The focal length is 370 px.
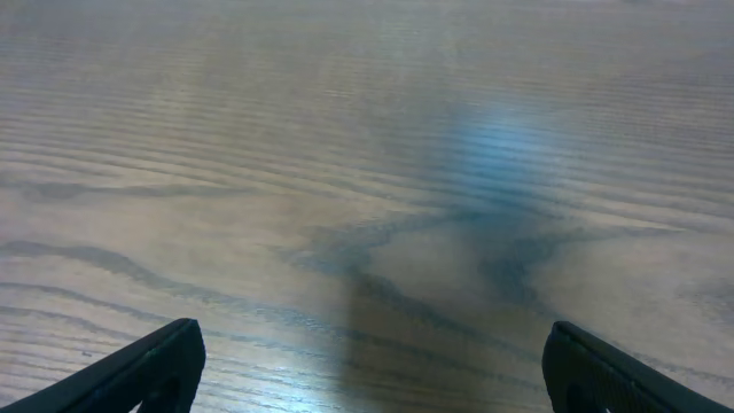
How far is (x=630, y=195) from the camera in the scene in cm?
21.4

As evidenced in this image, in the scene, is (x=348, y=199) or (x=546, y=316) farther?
(x=348, y=199)

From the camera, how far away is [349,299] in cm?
20.3

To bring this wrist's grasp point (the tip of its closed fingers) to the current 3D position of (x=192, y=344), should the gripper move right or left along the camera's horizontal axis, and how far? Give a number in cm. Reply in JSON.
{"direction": "left", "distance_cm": 4.3}

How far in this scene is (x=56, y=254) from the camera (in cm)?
22.8

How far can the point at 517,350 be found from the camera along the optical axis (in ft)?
0.614

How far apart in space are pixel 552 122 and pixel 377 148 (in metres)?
0.113

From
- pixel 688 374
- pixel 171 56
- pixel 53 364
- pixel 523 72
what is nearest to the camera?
pixel 688 374

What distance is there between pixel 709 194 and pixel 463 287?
0.152 m

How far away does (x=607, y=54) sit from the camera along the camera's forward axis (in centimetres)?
25.5

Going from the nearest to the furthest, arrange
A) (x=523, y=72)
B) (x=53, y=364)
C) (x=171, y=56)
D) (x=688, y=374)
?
1. (x=688, y=374)
2. (x=53, y=364)
3. (x=523, y=72)
4. (x=171, y=56)

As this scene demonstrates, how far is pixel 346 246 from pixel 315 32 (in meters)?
0.172

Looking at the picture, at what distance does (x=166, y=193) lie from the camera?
0.782 ft

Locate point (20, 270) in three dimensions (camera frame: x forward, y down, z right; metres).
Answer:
(0.226, 0.038, -0.214)

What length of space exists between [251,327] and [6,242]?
17.5 cm

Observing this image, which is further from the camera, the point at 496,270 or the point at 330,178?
the point at 330,178

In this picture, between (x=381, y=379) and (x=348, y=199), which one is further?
(x=348, y=199)

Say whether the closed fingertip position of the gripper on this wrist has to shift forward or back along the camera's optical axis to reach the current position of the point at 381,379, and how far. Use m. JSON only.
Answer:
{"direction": "forward", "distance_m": 0.092}

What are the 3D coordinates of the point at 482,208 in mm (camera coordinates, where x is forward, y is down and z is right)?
(218, 0, 66)

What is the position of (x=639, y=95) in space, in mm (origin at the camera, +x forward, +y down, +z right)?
(240, -73, 175)

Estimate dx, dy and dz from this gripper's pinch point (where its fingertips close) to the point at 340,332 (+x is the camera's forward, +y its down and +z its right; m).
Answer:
(0.102, 0.032, -0.015)

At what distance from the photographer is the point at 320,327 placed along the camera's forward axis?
0.653 feet

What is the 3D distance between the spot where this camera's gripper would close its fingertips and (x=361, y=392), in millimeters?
108

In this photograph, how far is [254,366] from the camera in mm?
194

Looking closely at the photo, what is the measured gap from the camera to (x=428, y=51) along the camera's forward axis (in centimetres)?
26.7

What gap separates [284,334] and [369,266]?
58 millimetres

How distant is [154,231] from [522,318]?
0.721 feet
